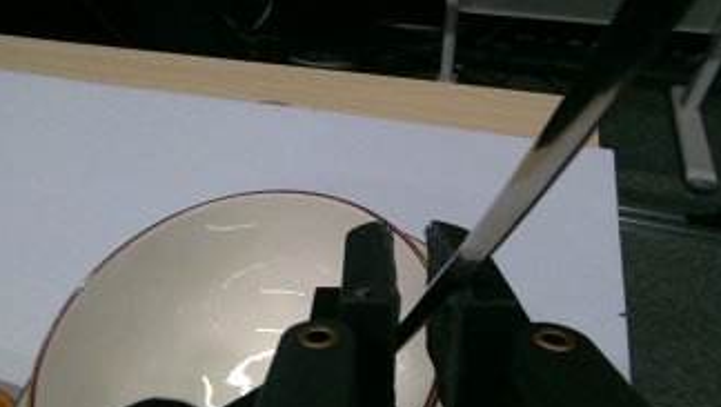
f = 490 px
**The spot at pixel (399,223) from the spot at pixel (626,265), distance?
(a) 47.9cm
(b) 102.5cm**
b

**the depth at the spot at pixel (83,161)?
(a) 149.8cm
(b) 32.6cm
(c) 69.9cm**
b

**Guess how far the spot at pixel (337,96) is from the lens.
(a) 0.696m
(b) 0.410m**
b

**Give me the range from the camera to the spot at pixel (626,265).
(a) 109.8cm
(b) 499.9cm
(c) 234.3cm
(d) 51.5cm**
a

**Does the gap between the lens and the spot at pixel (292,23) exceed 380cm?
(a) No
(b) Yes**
a

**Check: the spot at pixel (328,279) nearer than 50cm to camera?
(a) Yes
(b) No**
a

